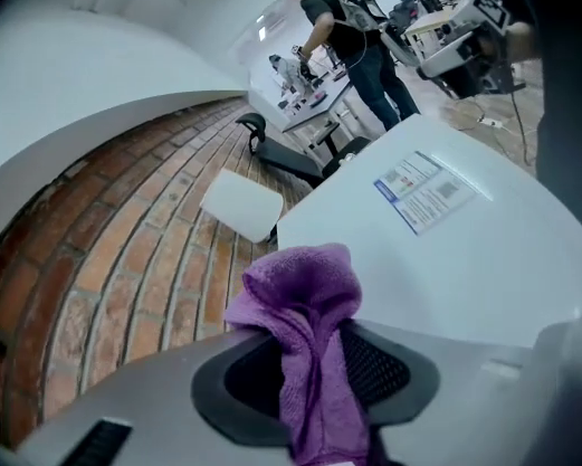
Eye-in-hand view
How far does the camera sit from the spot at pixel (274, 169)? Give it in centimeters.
110.9 cm.
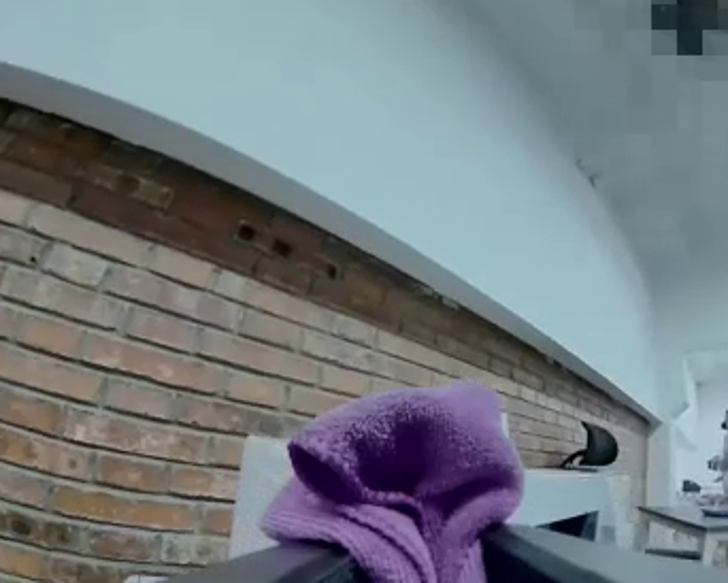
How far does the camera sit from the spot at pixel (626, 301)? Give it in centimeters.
167.9 cm.
